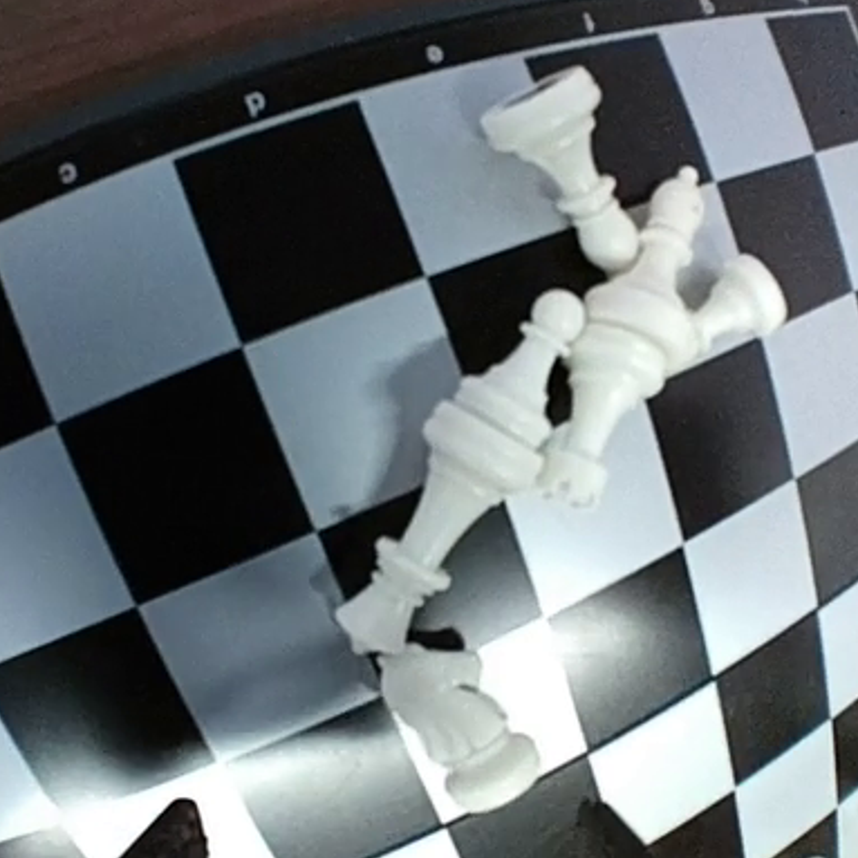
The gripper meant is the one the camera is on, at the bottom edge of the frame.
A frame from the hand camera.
1. Is the white pawn at (545, 126) left or right of the gripper, and by how much? Round it.
Probably 2 cm to the right.
2. Is the board at (45, 451) left or right of the gripper, and by how much? Round it.
Probably 5 cm to the left.
3. Identify whether the end effector should move up or down in the wrist image to point at the board at (45, 451).
The answer is up.
4. Based on the hand-eye camera, up or down to aim at the white pawn at (545, 126)?
Up, in the camera frame.
5. How far ahead of the fingertips is the white pawn at (545, 126), measured along the gripper's pointing direction? Round it.
About 5 cm.
6. If we only count the gripper's forward direction, how far is the board at (45, 451) from the fingertips? Round it.
Roughly 4 cm ahead of the tips.
